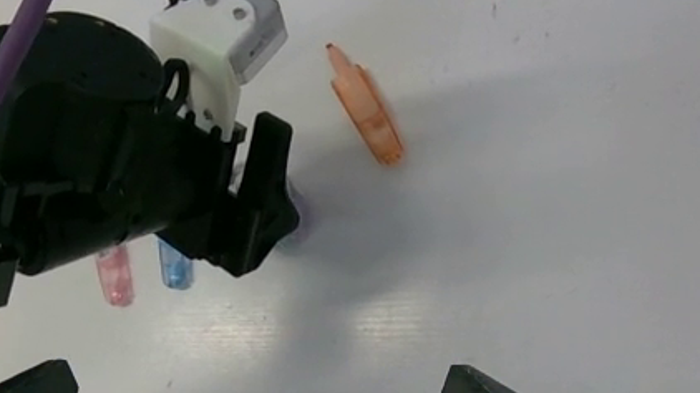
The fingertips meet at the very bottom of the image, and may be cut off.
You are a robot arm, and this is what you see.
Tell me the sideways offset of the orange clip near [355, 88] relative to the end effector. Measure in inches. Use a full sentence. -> The off-center distance of the orange clip near [355, 88] from the gripper centerline is 2.4 inches to the right.
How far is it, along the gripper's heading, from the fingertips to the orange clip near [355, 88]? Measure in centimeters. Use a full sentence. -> Only counting the approach direction, the orange clip near [355, 88] is forward of the fingertip plane by 35.3 centimeters.
